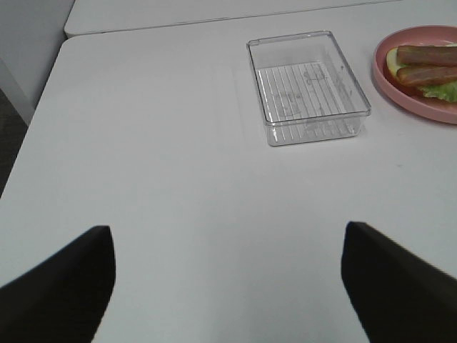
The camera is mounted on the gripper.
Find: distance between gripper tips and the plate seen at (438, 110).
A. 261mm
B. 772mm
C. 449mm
C.
